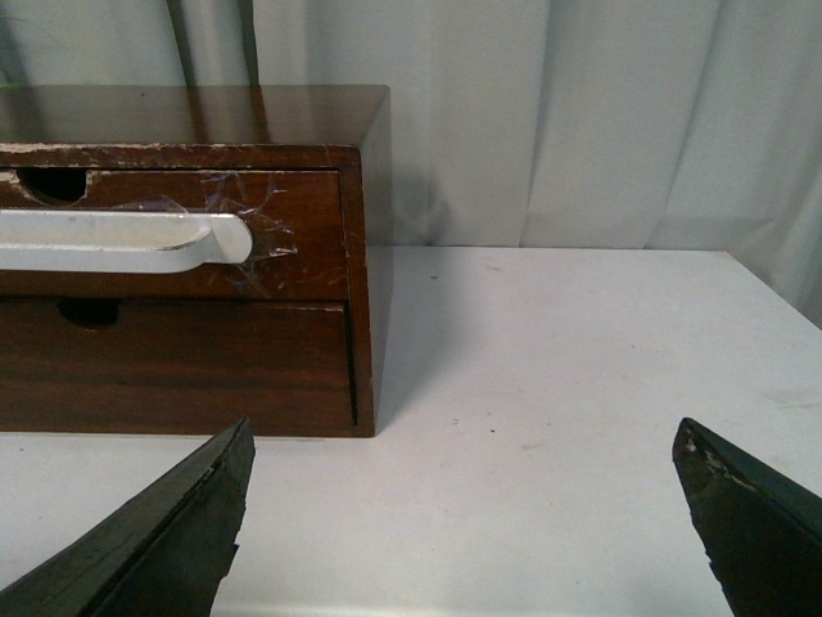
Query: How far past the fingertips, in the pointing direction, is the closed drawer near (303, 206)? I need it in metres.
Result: ~0.197 m
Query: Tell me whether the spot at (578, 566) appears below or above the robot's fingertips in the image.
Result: below
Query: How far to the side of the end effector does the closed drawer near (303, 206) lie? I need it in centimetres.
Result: 6.8 cm left
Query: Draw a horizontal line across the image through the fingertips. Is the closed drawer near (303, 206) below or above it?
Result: above
